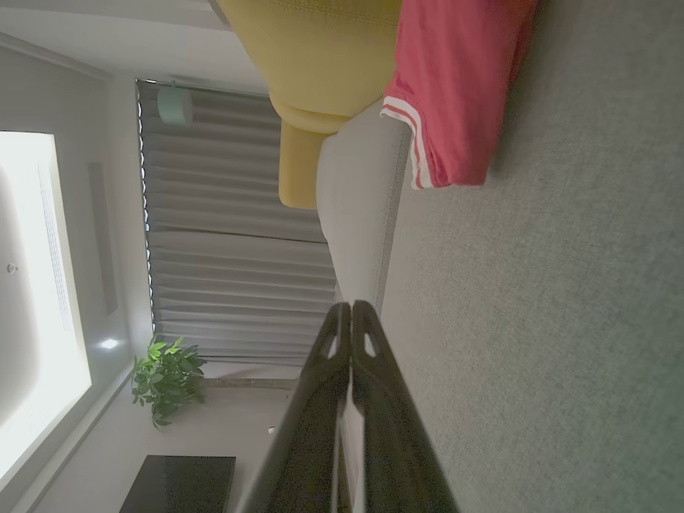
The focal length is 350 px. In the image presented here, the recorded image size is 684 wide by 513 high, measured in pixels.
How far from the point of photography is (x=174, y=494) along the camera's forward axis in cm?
248.1

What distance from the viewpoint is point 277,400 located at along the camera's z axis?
363.9 cm

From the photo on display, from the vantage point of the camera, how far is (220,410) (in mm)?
3454

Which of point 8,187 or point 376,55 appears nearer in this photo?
point 376,55

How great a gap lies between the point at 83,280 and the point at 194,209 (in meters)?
1.229

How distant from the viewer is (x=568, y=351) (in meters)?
0.147

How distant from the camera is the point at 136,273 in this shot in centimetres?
383.4

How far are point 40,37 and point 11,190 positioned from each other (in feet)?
3.091

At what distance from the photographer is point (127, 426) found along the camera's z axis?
3096 millimetres

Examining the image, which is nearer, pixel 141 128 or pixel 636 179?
pixel 636 179

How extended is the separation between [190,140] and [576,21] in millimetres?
3957

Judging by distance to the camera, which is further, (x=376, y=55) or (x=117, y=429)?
(x=117, y=429)

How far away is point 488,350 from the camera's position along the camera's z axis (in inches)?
7.84

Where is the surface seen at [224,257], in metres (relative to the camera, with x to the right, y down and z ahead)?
(-1.297, 0.017, 3.919)

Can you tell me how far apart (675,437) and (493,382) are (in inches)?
3.60

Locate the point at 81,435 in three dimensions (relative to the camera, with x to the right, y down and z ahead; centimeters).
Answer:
(-225.0, 154.2, 288.3)

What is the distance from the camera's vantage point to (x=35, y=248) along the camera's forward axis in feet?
7.747

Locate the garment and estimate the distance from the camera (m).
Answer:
(453, 86), 0.194 m
